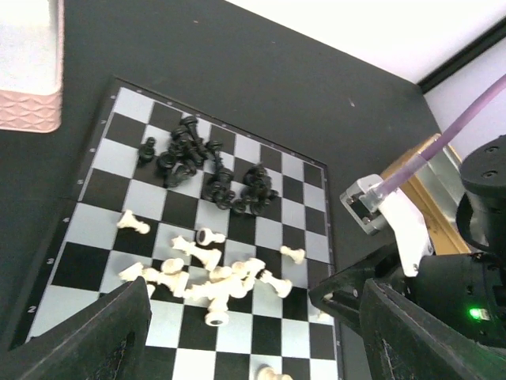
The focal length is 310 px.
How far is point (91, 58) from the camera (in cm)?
31.7
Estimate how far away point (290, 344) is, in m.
0.277
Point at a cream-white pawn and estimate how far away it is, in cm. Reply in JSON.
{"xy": [127, 222], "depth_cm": 24.0}
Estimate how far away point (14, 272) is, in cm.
21.2
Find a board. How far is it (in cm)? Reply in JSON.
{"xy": [274, 332], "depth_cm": 27.5}
